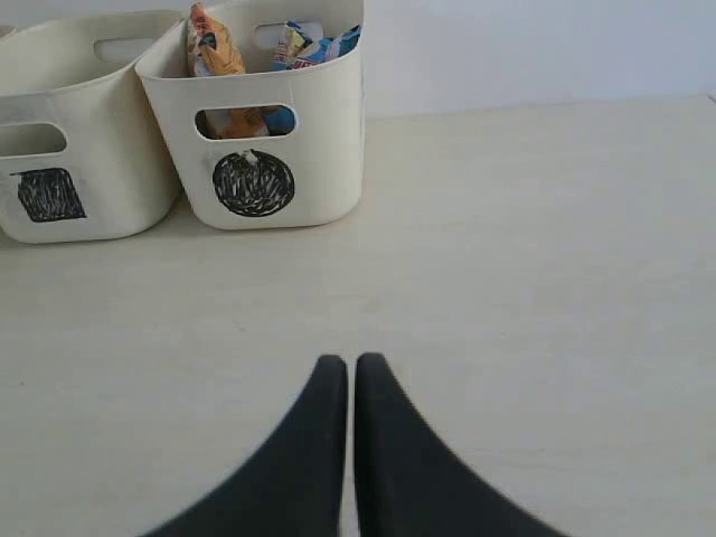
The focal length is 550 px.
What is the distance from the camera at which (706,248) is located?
0.42m

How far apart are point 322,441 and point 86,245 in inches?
18.73

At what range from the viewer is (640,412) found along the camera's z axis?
312mm

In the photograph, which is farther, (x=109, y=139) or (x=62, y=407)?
(x=109, y=139)

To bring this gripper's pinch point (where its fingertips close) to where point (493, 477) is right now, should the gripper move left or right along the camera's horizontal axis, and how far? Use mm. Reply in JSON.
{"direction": "right", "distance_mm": 72}

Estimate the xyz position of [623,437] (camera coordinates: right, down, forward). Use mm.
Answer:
(144, 104, 300)

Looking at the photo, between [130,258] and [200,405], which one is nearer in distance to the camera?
[200,405]

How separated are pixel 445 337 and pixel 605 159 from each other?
29.4 cm

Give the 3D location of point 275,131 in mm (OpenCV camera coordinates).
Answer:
(-67, -95, 460)

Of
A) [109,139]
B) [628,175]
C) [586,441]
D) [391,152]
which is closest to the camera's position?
[586,441]

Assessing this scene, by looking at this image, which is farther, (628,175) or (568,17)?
(568,17)

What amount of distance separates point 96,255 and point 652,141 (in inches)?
21.51

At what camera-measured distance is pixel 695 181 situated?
0.50 meters

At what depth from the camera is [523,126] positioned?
62.1 cm

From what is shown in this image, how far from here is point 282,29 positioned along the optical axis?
61.5cm

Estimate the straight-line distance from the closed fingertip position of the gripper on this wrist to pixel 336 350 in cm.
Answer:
25.0

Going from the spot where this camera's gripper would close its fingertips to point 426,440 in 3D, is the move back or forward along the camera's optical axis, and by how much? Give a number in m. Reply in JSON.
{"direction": "back", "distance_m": 0.038}

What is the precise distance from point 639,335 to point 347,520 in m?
0.22

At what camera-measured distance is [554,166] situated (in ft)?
1.78

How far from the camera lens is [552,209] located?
482 mm

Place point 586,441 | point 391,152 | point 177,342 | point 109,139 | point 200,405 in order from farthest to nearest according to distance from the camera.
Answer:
point 391,152 → point 109,139 → point 177,342 → point 200,405 → point 586,441

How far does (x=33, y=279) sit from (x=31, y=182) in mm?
79

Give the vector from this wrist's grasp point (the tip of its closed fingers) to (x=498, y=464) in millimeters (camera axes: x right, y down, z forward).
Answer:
(76, 84, 173)

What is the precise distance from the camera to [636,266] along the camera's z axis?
41.2 centimetres

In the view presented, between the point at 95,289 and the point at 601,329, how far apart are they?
37.6cm

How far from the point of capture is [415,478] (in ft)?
0.24

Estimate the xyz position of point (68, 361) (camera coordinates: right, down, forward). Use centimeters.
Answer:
(-19.5, 8.0, 37.9)
